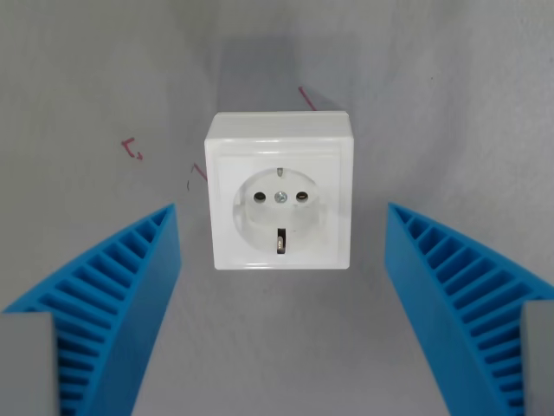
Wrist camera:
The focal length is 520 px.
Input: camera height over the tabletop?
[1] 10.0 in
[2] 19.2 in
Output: [1] 10.0 in
